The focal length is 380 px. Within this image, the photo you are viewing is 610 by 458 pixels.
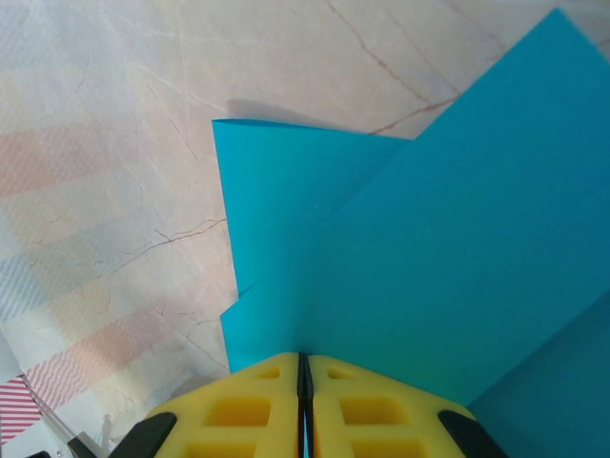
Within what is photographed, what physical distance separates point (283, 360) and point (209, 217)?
40 millimetres

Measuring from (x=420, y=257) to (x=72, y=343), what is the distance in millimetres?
269

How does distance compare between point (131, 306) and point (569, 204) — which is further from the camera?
point (131, 306)

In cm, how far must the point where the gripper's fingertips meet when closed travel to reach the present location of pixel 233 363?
2.9

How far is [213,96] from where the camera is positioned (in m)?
0.078

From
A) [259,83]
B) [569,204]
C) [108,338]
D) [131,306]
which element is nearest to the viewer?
[569,204]

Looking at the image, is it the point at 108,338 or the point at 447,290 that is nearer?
the point at 447,290

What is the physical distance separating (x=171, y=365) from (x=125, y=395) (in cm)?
9.2

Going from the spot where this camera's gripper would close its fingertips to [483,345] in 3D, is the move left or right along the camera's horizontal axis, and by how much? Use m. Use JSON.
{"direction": "right", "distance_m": 0.029}

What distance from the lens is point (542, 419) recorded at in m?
0.060

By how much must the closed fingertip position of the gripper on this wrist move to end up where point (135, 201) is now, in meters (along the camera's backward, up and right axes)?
(-0.025, 0.044, -0.053)

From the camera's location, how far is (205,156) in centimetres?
8.7

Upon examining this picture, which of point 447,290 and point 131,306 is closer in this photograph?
point 447,290

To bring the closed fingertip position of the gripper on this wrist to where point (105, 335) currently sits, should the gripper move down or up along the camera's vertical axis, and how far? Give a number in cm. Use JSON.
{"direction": "down", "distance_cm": 2.0}

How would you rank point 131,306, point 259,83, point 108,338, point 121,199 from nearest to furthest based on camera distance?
point 259,83, point 121,199, point 131,306, point 108,338

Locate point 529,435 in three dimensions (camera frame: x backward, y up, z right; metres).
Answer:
(-0.063, -0.035, 0.039)

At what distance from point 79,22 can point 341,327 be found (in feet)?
0.340

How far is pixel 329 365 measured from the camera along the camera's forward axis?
0.080 metres

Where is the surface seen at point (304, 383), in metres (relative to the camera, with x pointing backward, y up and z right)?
(-0.078, -0.032, 0.001)

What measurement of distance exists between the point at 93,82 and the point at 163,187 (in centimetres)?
3.7

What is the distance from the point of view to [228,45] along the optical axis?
2.77 inches

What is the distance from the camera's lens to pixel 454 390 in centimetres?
6.8

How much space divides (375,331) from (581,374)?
0.109 ft

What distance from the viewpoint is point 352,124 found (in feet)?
0.199

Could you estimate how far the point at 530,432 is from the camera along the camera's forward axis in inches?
2.46

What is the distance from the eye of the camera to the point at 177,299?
0.125 meters

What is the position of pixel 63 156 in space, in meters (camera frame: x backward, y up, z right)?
(-0.140, 0.028, -0.089)
